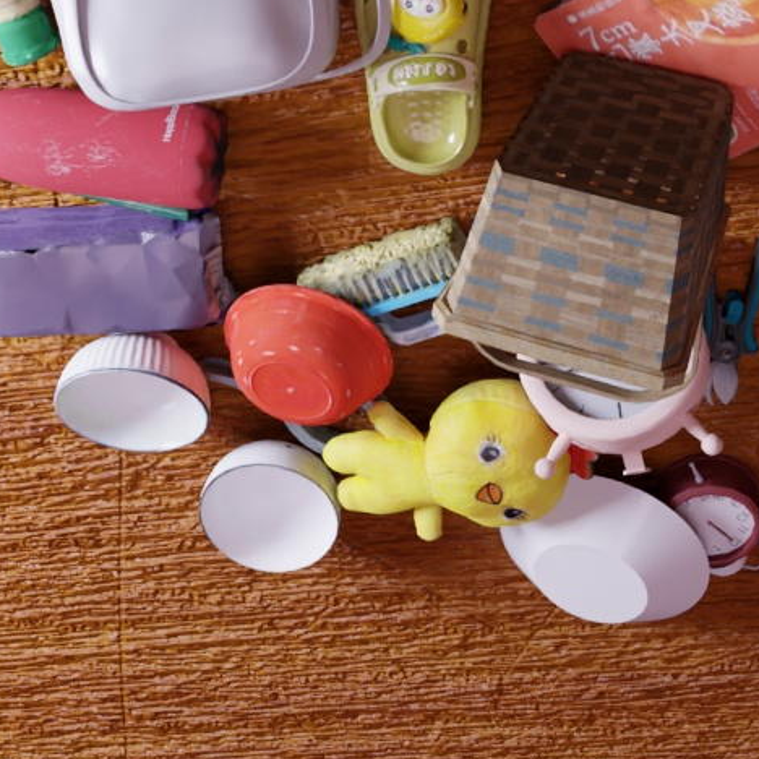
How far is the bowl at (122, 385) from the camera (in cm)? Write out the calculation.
Edges: (54, 392), (210, 392)
Real span ≈ 12.0 cm
Apparent span = 210 − 54 = 156 px
Focal length ≈ 1490 px
Depth = focal length × real span / apparent span = 1490 × 12.0 / 156 = 114.6 cm
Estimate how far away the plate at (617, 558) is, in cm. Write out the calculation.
Edges: (505, 549), (704, 549)
Real span ≈ 15.9 cm
Apparent span = 704 − 505 = 199 px
Depth = focal length × real span / apparent span = 1490 × 15.9 / 199 = 119.1 cm
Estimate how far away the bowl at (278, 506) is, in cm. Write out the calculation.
Edges: (198, 510), (341, 510)
Real span ≈ 11.6 cm
Apparent span = 341 − 198 = 143 px
Depth = focal length × real span / apparent span = 1490 × 11.6 / 143 = 120.9 cm
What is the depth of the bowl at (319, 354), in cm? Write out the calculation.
Edges: (228, 354), (392, 354)
Real span ≈ 12.0 cm
Apparent span = 392 − 228 = 164 px
Depth = focal length × real span / apparent span = 1490 × 12.0 / 164 = 109.0 cm
